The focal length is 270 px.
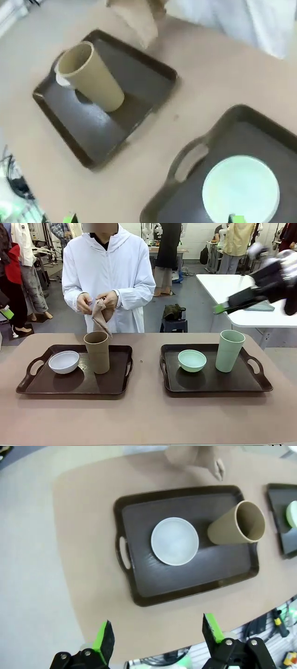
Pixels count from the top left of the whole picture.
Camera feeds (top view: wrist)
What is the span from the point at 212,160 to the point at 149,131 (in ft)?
0.50

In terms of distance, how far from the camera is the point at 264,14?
0.59 meters

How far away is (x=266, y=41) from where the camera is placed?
651 millimetres

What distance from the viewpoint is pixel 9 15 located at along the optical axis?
11.517 feet

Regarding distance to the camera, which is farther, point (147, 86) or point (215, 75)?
point (147, 86)

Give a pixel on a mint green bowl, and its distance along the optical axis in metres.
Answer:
(241, 192), 0.388 metres

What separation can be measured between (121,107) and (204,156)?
0.23 m

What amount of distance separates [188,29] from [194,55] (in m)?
0.10

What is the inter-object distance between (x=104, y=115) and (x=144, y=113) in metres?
0.10

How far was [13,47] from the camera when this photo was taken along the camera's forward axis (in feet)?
10.25

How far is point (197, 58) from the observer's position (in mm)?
605

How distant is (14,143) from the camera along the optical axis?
730 mm

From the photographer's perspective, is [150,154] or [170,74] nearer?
[150,154]

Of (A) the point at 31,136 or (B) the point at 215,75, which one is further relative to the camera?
(A) the point at 31,136

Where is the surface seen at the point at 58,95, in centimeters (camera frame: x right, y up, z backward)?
(-25.3, 4.9, -72.9)

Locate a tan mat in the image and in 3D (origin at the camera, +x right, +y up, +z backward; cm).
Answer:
[135, 5], at (-2.8, 23.4, -55.9)

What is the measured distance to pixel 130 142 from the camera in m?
0.56

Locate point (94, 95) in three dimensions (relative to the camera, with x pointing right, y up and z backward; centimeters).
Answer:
(-11.5, 3.5, -56.0)

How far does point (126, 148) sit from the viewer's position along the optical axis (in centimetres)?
55.5
